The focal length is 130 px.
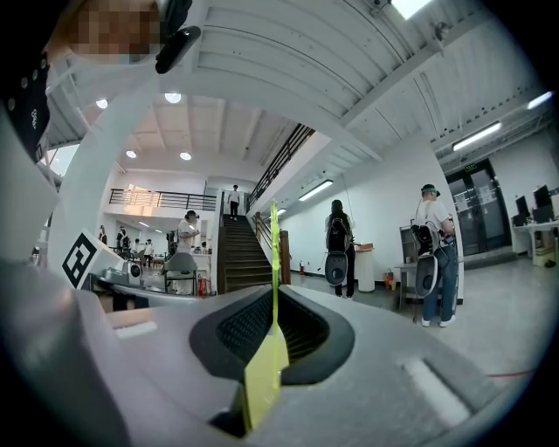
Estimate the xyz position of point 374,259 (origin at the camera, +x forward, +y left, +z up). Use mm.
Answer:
(2167, -1883, -766)

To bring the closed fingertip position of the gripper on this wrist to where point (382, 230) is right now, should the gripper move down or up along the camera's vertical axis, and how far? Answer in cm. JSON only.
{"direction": "down", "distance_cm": 12.8}

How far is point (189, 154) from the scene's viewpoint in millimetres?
5043

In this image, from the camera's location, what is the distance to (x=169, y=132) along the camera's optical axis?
4.491 m

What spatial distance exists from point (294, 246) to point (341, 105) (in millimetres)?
4255

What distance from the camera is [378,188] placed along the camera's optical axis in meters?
2.153

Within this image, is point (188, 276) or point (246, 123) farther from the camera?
point (246, 123)

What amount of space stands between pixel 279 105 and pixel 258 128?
5.044 meters

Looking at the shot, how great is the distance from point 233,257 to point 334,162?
3341 mm

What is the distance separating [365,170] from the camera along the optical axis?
2400 mm

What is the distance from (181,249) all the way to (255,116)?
5425 millimetres

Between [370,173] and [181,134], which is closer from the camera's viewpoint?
[370,173]

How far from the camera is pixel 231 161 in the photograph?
6.887 m

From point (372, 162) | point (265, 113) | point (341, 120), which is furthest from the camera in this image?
point (265, 113)

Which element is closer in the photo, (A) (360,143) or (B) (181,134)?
(A) (360,143)

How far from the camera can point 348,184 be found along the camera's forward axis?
111.52 inches

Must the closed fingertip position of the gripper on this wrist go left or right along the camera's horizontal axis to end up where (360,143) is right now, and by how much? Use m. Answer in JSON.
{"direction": "right", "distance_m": 1.307}

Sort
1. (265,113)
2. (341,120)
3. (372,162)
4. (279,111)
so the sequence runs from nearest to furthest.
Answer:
1. (279,111)
2. (341,120)
3. (372,162)
4. (265,113)

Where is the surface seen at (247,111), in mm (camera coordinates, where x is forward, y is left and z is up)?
(4259, 1170, 4310)

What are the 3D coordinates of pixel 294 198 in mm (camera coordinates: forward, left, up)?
(4412, -593, 742)

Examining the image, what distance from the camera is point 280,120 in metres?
4.767

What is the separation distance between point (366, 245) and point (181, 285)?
3.342 meters

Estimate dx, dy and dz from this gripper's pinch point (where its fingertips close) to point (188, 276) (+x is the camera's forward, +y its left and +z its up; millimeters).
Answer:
(1610, 1366, -811)

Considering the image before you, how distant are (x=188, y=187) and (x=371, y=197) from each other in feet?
24.870

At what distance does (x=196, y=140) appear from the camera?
539.3 centimetres

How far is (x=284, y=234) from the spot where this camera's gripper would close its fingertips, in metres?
2.789

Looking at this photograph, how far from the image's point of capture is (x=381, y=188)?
2101mm
